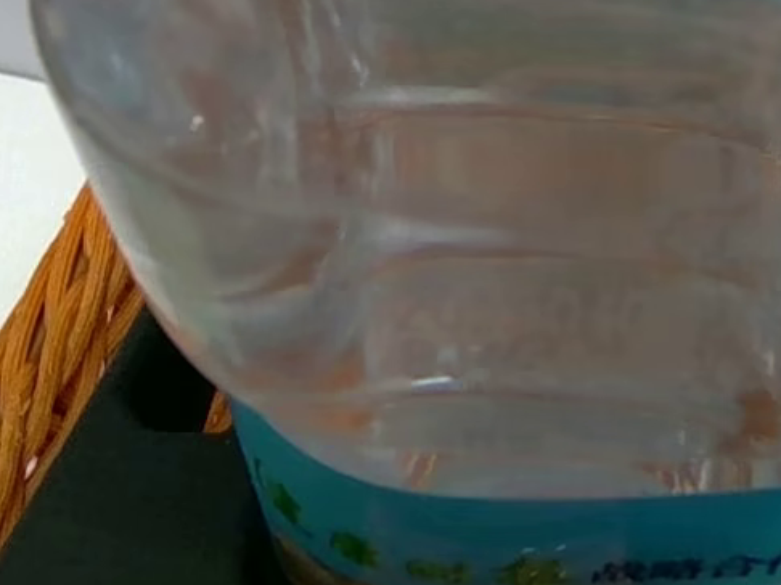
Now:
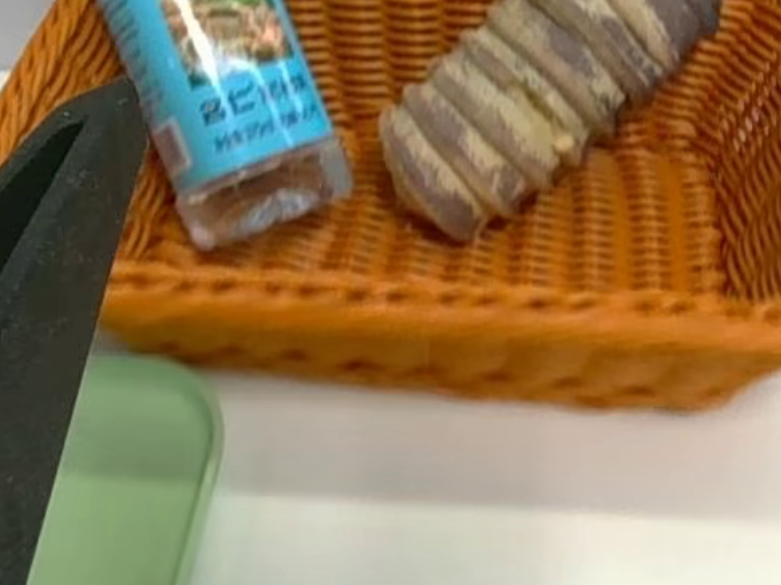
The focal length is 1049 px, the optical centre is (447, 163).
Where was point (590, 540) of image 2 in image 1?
out of view
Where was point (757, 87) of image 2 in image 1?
out of view
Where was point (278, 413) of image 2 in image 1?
out of view
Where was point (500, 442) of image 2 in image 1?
out of view
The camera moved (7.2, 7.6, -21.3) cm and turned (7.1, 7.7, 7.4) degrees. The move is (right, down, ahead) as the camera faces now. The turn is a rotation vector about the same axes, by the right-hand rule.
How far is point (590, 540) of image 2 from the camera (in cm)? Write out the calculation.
In image 1: out of view, so can't triangulate
Depth by eye ~ 33.6 cm
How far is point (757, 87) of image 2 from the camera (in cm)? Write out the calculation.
In image 1: out of view, so can't triangulate
Depth by eye ~ 41.6 cm
